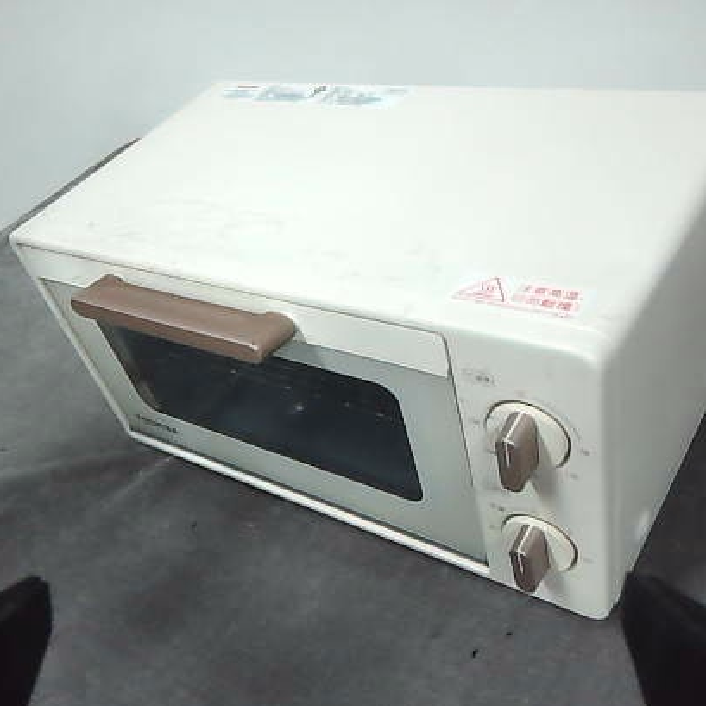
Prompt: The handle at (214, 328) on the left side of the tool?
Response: yes

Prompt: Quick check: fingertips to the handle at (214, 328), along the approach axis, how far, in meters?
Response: 0.251

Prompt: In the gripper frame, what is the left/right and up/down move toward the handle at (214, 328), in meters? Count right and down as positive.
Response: (-0.057, 0.024)

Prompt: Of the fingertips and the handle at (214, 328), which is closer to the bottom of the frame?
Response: the fingertips

